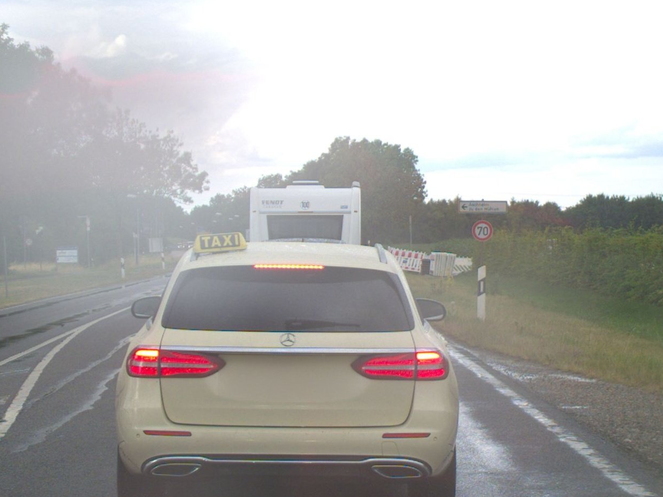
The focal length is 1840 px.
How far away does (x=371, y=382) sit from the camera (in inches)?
356

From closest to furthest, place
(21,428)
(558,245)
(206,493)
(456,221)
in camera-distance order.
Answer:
(206,493)
(21,428)
(456,221)
(558,245)

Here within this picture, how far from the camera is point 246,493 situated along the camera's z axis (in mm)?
9021

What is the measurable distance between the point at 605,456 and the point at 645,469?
2.12 ft

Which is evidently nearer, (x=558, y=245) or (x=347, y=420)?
(x=347, y=420)

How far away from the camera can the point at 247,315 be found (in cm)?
904

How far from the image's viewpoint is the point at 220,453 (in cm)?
894

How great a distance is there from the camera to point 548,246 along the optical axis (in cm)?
6276

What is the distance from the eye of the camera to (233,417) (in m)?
9.00

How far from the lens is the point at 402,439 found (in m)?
8.99

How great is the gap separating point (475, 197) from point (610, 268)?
5.54 metres

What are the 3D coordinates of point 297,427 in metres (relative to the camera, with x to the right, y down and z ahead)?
(-0.17, 0.87, 9.00)

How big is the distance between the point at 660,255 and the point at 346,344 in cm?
3374

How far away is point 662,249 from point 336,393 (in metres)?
33.5

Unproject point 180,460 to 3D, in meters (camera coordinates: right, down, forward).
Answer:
(-0.74, 1.02, 8.95)

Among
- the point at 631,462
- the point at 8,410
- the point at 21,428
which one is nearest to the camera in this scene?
the point at 631,462

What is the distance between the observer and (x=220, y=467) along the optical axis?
8.95 m

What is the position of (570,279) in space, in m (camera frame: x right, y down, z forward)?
(7.07, 0.92, 54.54)

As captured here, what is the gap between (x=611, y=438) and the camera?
14127 mm

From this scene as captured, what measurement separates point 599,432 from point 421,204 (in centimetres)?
3871

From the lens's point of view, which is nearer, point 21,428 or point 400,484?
point 400,484

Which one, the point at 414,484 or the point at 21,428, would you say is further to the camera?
the point at 21,428

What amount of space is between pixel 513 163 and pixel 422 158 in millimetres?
2641
